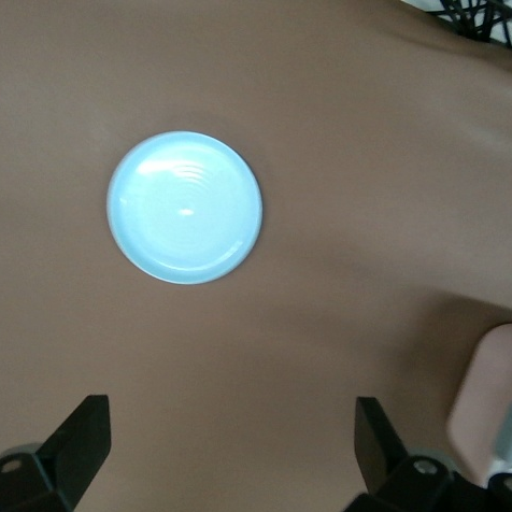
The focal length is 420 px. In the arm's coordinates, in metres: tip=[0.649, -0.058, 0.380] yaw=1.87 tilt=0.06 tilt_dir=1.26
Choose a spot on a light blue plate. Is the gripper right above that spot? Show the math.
Light blue plate: pixel (184, 201)
Where the gripper would land: (237, 275)
Error right in the picture: about -0.064 m
Error up in the picture: about 0.096 m
Picture right, in the arm's axes = (cos(yaw), sin(yaw)) = (cos(1.87), sin(1.87)) = (-0.295, 0.956)
Picture up, in the arm's axes = (-sin(yaw), cos(yaw)) = (-0.956, -0.295)
Move = error right * picture right + error up * picture up = -0.064 * (-0.295, 0.956) + 0.096 * (-0.956, -0.295) = (-0.073, -0.090) m
New position = tip + move = (0.649, -0.058) + (-0.073, -0.090) = (0.576, -0.148) m
Length of the move = sqrt((-0.073)^2 + (-0.090)^2) = 0.116 m
Lined up (within 0.02 m)? 0.116 >= 0.02, so no
